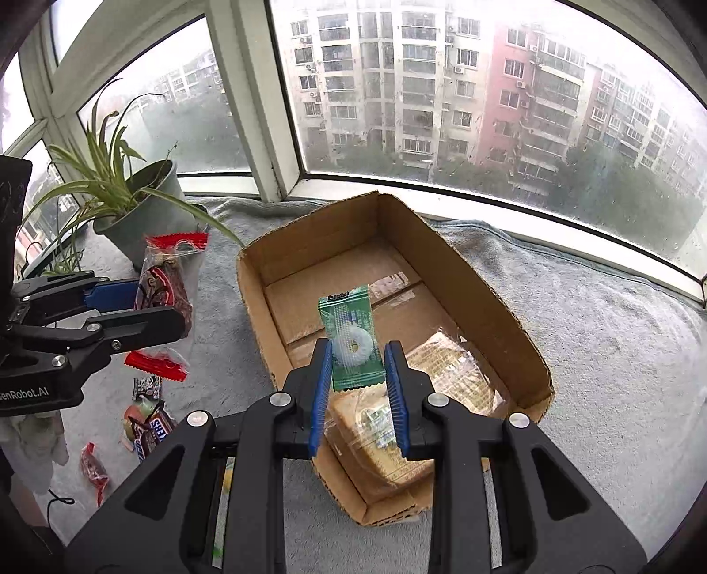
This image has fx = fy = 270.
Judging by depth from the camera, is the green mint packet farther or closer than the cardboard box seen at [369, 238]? Closer
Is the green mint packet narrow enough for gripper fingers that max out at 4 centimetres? Yep
